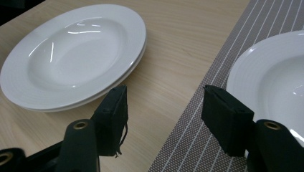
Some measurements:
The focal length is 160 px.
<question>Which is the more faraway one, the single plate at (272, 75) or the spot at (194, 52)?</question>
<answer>The spot at (194, 52).</answer>
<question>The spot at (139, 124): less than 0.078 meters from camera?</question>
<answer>No.</answer>
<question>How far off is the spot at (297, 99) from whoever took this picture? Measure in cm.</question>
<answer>16.8 centimeters.</answer>
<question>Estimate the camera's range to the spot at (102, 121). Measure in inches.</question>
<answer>2.8 inches.</answer>
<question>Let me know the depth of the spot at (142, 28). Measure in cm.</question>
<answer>22.6 centimeters.</answer>
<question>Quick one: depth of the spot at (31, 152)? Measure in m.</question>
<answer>0.186 meters.</answer>
